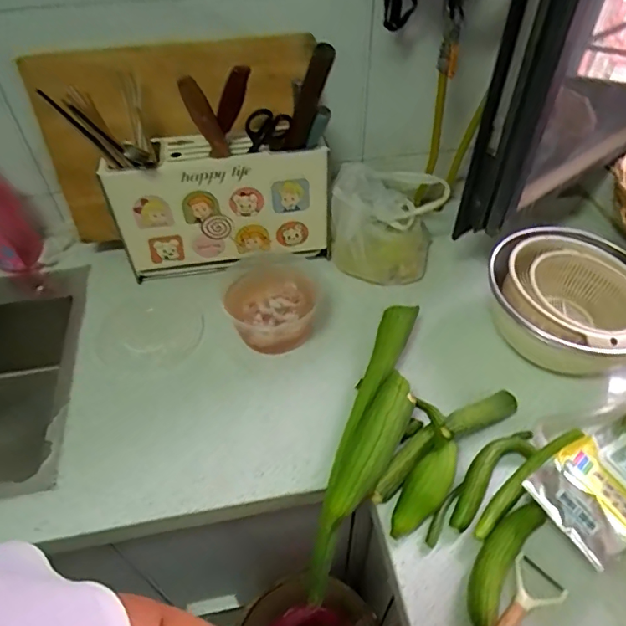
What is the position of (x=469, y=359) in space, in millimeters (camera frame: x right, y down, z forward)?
(253, 75, 798)

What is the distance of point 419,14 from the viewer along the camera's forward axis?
2.623 feet

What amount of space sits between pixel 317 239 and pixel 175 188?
0.270m

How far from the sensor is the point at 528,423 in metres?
0.701

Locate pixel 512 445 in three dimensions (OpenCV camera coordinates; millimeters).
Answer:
(264, 176, 653)

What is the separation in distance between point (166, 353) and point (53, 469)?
23.4cm

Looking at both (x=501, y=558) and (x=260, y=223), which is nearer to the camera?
(x=501, y=558)

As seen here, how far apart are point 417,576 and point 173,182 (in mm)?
641

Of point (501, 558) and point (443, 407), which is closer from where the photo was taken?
point (501, 558)

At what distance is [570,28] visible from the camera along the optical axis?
556 millimetres

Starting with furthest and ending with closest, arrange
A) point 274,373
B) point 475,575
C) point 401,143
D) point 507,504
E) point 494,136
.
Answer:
point 401,143 > point 274,373 > point 494,136 > point 507,504 > point 475,575

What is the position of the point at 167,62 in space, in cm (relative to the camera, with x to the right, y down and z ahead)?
(-23.0, -39.7, 78.1)

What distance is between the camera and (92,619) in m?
0.271

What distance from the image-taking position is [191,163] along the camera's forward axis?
759 mm

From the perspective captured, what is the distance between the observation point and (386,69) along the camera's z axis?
34.15 inches

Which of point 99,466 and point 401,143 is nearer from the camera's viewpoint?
point 99,466

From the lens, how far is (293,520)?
816 millimetres

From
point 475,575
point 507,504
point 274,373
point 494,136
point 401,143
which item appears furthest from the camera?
point 401,143

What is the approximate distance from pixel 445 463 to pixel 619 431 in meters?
0.213

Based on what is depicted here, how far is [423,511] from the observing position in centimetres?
59.9

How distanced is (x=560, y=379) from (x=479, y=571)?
0.344 m

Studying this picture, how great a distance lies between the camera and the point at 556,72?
0.595 meters

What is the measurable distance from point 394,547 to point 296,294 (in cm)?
40.0
